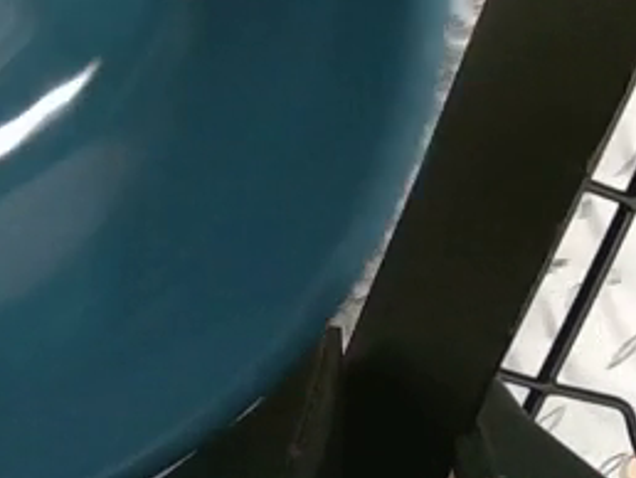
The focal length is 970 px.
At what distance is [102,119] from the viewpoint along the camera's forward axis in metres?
0.158

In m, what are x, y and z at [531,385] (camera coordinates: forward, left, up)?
(0.195, -0.044, -0.030)

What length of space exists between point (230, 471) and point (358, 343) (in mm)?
29

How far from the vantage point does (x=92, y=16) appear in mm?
152

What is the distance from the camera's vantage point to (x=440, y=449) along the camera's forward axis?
0.115 m

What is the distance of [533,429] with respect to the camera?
0.100 meters

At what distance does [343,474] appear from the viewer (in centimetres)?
12.1

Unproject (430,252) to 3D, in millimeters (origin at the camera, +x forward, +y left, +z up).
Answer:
(108, -13, -1)

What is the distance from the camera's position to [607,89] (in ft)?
0.311

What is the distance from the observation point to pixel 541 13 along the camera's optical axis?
94 millimetres

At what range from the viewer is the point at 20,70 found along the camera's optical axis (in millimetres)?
155

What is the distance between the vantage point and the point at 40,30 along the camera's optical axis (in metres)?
0.152

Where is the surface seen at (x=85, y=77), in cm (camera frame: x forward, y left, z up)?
(15.6, 3.6, 2.5)

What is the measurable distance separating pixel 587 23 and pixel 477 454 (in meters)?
0.045
